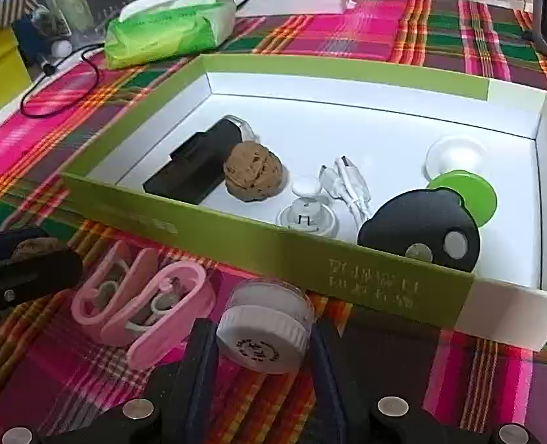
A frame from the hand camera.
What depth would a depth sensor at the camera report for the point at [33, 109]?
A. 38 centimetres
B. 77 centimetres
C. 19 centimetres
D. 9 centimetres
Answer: A. 38 centimetres
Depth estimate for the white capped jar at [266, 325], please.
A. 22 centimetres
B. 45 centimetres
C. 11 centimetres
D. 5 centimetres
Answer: C. 11 centimetres
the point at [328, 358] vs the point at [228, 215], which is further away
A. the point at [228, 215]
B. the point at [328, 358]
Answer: A. the point at [228, 215]
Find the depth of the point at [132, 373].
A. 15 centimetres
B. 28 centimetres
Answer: A. 15 centimetres
